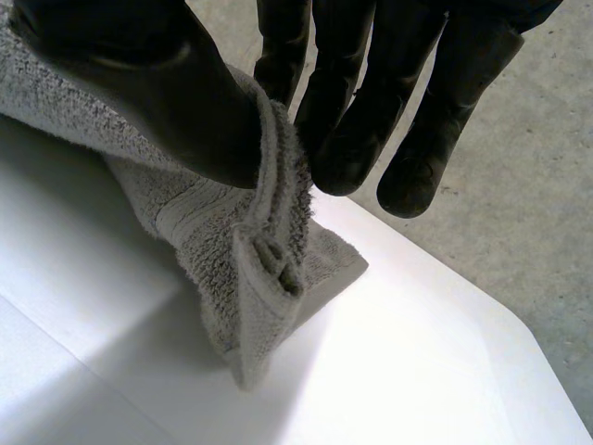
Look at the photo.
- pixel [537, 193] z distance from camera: 22.5 inches
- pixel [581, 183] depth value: 21.6 inches
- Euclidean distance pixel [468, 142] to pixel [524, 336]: 12.3 inches
